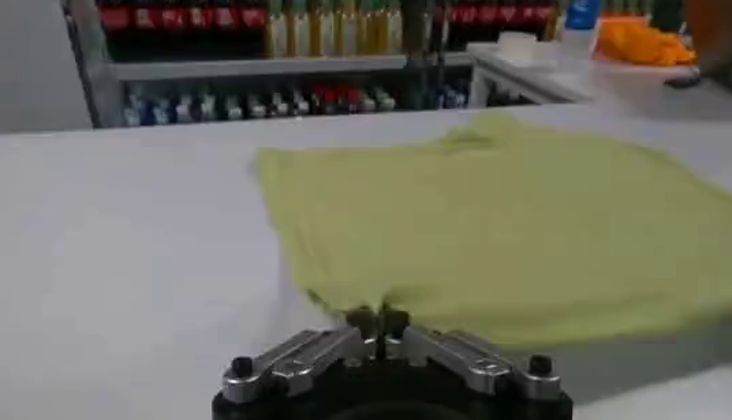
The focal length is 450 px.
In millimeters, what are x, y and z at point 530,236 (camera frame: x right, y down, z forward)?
(155, 25, 431)

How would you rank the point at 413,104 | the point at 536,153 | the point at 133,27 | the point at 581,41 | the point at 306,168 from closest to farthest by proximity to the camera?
the point at 306,168 < the point at 536,153 < the point at 581,41 < the point at 133,27 < the point at 413,104

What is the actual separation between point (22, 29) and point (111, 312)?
5.862ft

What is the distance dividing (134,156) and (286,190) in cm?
22.3

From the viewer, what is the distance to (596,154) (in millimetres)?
612

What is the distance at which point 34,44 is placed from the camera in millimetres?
1597

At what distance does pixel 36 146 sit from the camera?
57.4cm

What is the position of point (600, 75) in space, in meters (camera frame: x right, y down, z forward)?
(0.542, -0.312, 1.056)

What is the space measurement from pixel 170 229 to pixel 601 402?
374 mm

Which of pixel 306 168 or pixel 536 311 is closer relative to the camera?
pixel 536 311

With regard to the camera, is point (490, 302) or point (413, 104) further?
point (413, 104)

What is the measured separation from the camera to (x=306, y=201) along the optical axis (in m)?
0.473

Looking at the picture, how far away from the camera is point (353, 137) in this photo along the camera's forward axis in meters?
0.642

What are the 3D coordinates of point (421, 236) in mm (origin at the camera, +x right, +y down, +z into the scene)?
(51, 25, 424)

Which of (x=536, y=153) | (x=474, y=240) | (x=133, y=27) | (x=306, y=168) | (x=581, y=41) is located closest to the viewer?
(x=474, y=240)

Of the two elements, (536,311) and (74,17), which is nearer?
(536,311)

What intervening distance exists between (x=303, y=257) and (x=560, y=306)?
0.676ft

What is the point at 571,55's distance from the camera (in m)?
1.064

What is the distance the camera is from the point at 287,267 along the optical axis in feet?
1.249

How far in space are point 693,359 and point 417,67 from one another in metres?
1.224

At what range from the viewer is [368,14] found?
1.373 m

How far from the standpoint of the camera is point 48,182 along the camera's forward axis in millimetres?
493

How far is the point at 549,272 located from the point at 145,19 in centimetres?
123.6
